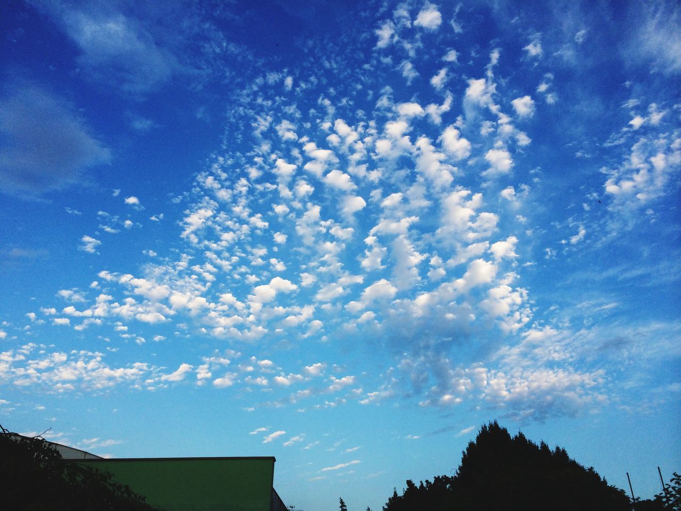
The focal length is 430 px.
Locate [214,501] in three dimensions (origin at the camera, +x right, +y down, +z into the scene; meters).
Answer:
(-5.12, 10.02, 17.61)

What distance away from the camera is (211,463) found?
18.2 m

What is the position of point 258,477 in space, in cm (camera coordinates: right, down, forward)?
(-343, 926, 1802)

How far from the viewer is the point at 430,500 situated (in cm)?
4738

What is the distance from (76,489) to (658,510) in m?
22.4

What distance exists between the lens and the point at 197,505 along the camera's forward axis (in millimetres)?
17625

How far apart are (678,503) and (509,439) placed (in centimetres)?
3752

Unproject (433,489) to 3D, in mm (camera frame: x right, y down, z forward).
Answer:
(10764, 27018, 49844)

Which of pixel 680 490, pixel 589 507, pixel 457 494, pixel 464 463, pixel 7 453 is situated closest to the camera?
pixel 7 453

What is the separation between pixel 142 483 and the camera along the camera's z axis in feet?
60.7

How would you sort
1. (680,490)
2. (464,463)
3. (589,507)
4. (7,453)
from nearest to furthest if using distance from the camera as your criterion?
(7,453)
(680,490)
(589,507)
(464,463)

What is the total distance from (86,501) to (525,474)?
29.2m

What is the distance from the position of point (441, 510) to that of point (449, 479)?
2248 centimetres

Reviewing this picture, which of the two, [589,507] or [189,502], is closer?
[189,502]

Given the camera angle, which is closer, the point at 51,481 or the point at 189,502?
the point at 51,481

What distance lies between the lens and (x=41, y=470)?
13.5 ft

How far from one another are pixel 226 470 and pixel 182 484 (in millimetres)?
1908

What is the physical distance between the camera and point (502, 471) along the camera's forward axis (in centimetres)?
3012

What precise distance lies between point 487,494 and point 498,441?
27250 millimetres

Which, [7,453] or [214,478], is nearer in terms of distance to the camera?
[7,453]

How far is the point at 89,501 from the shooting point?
4324 millimetres

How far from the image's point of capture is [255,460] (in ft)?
60.0

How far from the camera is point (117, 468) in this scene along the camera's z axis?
736 inches
